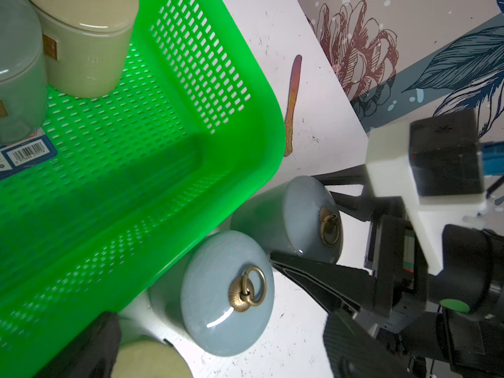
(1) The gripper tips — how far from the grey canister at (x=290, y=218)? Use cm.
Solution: ~11.8 cm
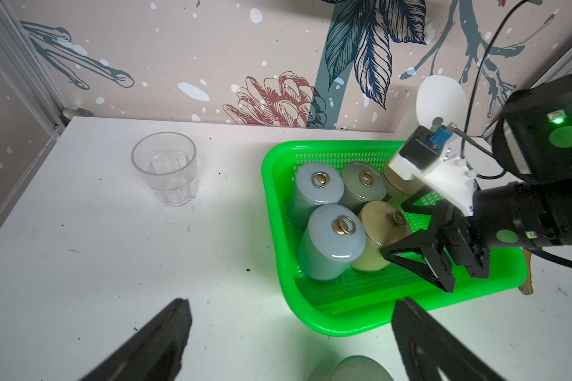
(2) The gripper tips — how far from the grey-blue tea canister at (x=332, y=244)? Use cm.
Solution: ~16.9 cm
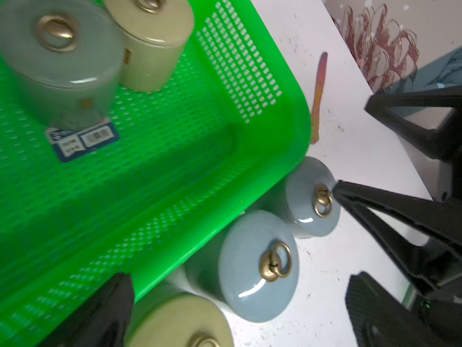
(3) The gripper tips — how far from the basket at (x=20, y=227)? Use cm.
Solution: ~20.6 cm
